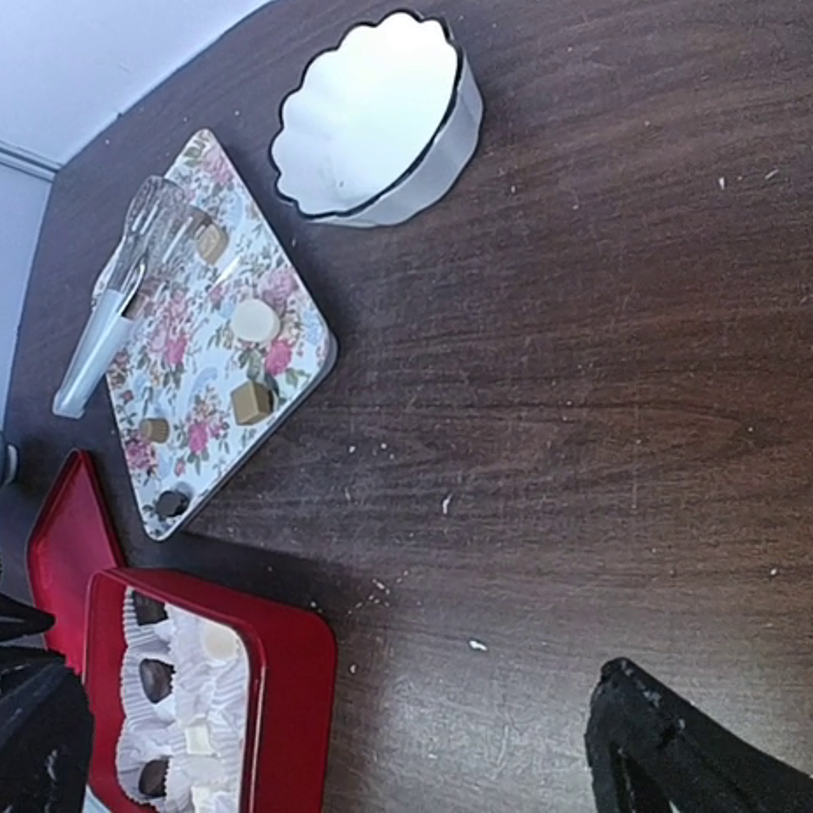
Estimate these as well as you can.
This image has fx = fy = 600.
Relative to my fingers, the red box at [291, 647] is on my left.
The horizontal offset in the image from the tool tip to the flowered tray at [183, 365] is 114 millimetres to the left.
Along where the gripper points, the separation between its tips and the flowered tray is 353 millimetres.
